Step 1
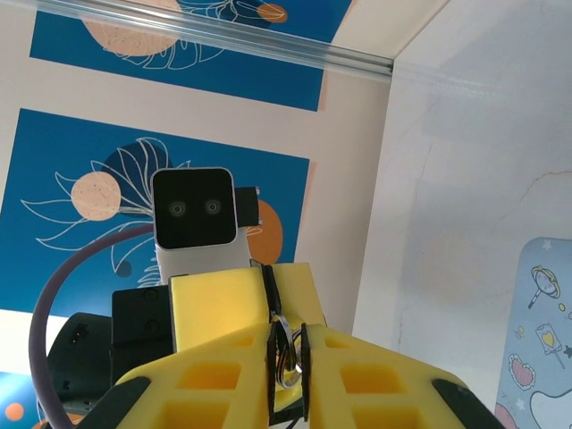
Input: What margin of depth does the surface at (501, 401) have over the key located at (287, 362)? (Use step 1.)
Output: 10.7 centimeters
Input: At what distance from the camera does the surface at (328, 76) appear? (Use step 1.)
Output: 79.0 centimeters
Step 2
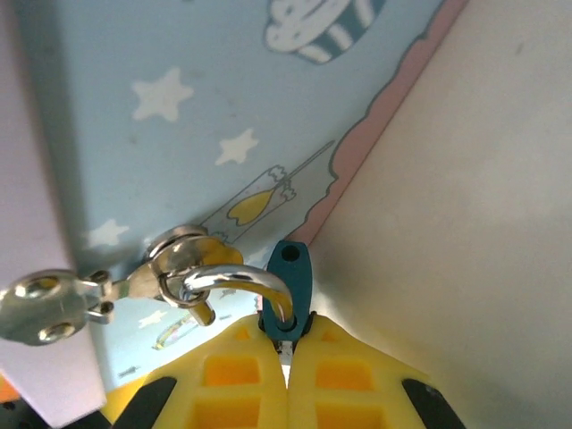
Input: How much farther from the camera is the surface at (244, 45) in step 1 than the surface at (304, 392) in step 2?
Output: 70.2 centimeters
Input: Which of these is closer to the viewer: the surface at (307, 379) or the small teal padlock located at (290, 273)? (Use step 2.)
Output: The surface at (307, 379)
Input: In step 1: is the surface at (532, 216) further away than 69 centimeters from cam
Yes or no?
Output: No
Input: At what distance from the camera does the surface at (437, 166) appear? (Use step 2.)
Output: 6.9 centimeters
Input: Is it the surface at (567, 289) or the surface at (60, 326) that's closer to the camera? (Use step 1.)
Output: The surface at (567, 289)
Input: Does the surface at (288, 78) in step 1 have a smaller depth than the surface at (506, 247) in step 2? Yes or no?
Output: No
